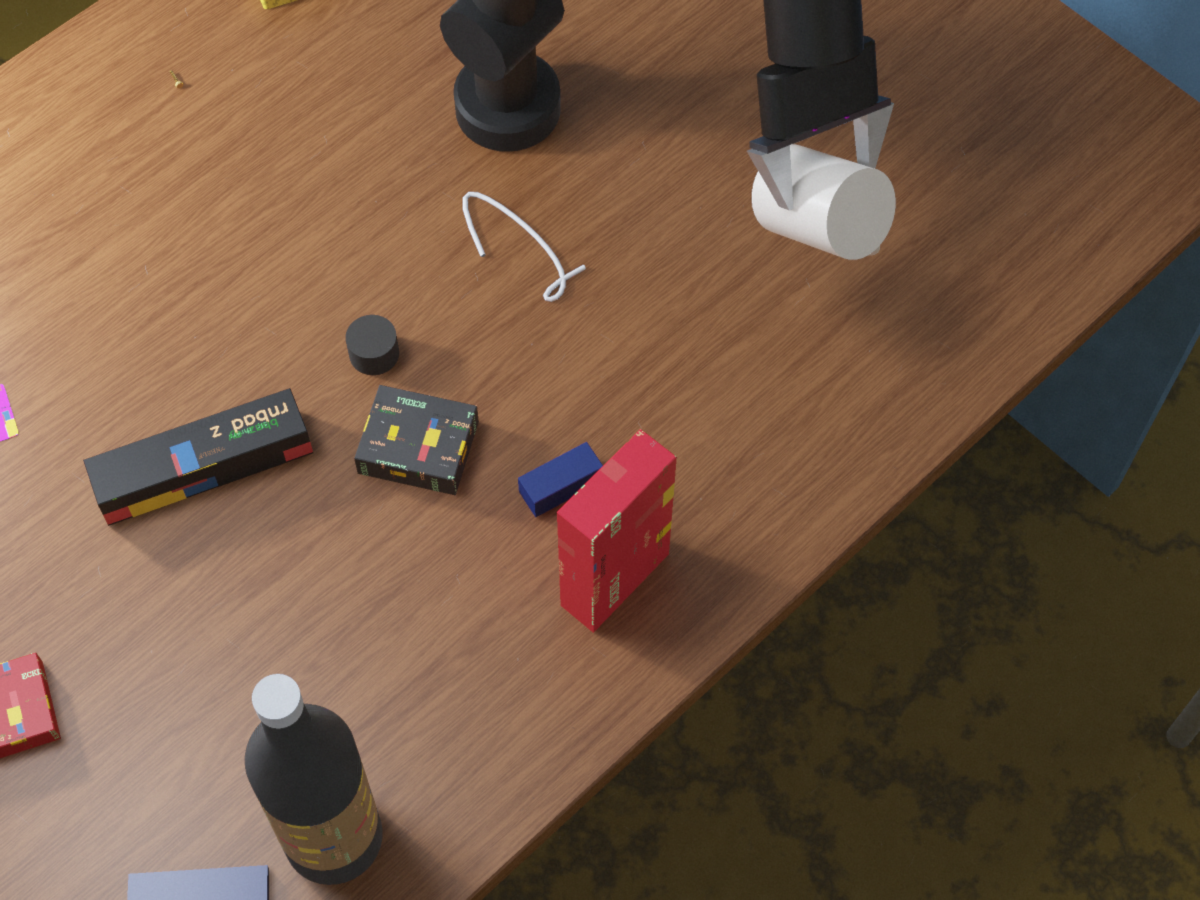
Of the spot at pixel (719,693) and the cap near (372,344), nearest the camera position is the cap near (372,344).
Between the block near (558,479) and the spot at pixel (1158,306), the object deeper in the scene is the spot at pixel (1158,306).
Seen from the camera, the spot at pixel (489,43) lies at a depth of 1.65m.
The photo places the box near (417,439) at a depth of 1.61m.
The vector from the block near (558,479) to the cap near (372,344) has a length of 0.20m.
